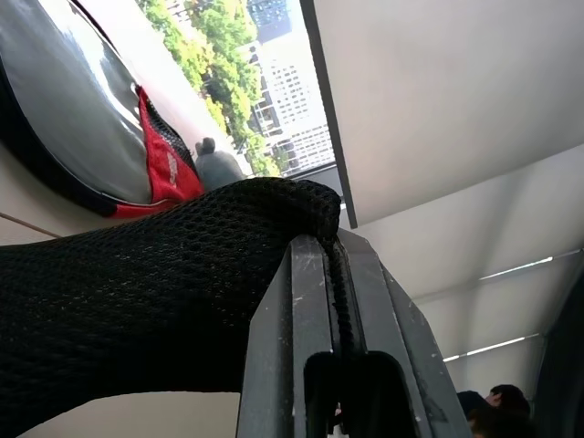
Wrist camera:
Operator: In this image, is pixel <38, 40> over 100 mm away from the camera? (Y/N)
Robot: Y.
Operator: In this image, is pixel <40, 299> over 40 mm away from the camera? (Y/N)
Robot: Y.
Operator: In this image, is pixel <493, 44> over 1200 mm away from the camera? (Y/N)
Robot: N.
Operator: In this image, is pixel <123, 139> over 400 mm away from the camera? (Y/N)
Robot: N.
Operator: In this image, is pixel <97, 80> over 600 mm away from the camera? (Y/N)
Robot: N.
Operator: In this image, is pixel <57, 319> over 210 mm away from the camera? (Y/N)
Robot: N.
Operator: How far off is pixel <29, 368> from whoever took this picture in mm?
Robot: 90 mm.
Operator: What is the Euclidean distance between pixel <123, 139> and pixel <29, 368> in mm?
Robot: 254 mm.
